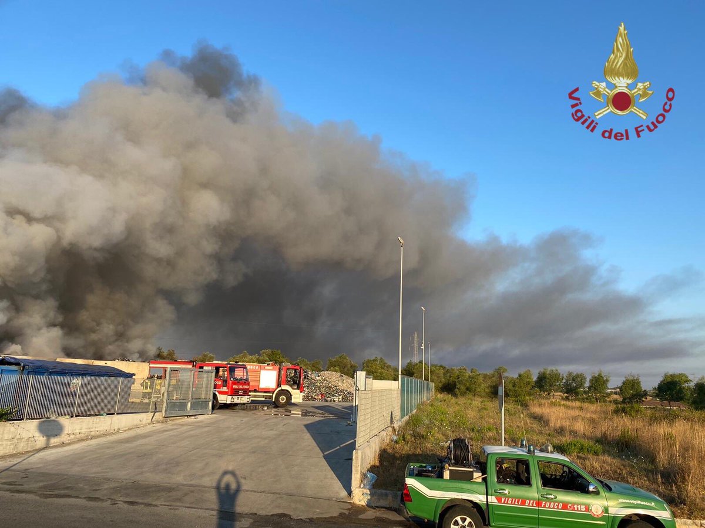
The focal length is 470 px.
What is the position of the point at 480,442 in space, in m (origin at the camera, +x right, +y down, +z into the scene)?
(4.05, 5.63, 14.89)

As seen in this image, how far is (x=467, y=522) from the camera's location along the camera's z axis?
6531 millimetres

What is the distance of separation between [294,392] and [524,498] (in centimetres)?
2445

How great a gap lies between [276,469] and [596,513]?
744 centimetres

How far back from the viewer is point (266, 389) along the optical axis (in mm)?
28922

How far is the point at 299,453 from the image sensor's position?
1352 cm

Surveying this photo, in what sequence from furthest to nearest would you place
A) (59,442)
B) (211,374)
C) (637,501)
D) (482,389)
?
(482,389)
(211,374)
(59,442)
(637,501)

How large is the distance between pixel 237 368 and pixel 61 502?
19.3 m

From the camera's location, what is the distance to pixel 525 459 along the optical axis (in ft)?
22.2

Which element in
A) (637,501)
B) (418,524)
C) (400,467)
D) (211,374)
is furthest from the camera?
(211,374)

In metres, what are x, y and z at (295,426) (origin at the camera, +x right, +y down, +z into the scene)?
(-2.34, 6.64, 19.28)

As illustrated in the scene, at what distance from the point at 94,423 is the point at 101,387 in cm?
123

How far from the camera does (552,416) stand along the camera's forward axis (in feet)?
78.4

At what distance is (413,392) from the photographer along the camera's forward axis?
86.5ft

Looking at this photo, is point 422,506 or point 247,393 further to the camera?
point 247,393

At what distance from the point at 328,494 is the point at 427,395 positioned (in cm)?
3225

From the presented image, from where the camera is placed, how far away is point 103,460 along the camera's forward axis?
1170 centimetres

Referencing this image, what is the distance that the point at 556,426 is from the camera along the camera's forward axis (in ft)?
66.5

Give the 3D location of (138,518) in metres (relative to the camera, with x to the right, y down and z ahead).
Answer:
(-3.30, 3.95, 7.30)

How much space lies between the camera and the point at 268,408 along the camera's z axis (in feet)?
92.9

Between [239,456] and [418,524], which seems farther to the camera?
[239,456]

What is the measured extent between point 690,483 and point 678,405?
6478 cm

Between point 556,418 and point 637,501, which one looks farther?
point 556,418
